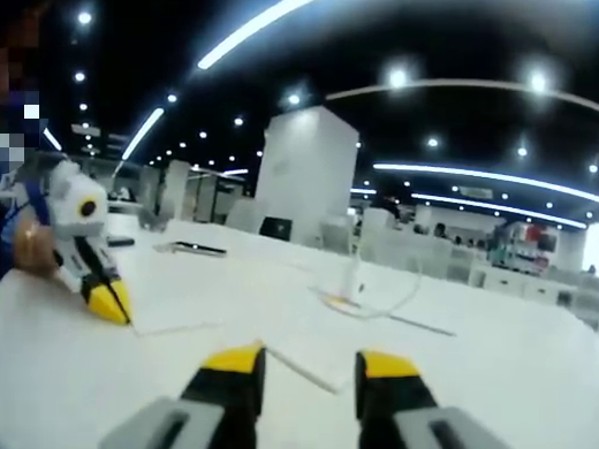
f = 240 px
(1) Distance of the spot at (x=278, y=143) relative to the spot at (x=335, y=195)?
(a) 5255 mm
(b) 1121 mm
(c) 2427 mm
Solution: (b) 1121 mm
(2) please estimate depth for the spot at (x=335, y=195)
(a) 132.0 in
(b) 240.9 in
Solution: (a) 132.0 in
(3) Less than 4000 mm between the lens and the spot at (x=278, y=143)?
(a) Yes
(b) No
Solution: (a) Yes
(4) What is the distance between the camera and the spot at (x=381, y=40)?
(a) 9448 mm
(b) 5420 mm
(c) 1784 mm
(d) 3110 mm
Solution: (c) 1784 mm
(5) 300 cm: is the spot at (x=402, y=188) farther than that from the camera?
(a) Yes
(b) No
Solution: (a) Yes
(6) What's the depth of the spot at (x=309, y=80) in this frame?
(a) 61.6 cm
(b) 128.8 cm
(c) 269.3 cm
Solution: (c) 269.3 cm
